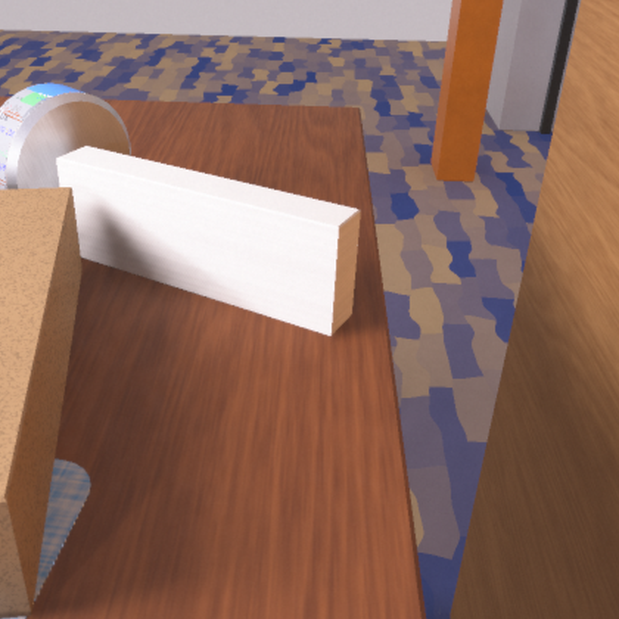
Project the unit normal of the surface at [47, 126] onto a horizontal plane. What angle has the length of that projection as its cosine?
0 deg
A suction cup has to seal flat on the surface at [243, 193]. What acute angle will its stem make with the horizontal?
90 deg
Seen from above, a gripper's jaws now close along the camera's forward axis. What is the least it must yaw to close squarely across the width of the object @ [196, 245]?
27 deg
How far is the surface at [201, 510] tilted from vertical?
90 deg
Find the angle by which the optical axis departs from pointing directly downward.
59 deg
